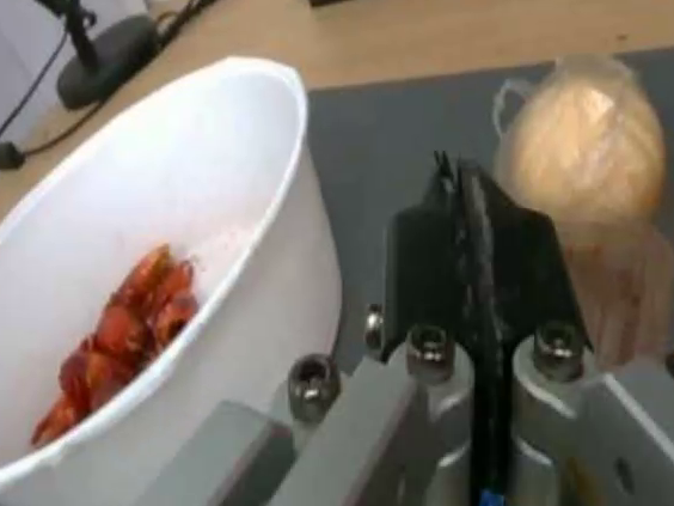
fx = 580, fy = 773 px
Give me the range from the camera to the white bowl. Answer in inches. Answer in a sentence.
Along the camera's viewing axis, the white bowl is 16.0 in out.
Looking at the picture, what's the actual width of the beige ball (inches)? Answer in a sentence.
The width of the beige ball is 3.1 in.
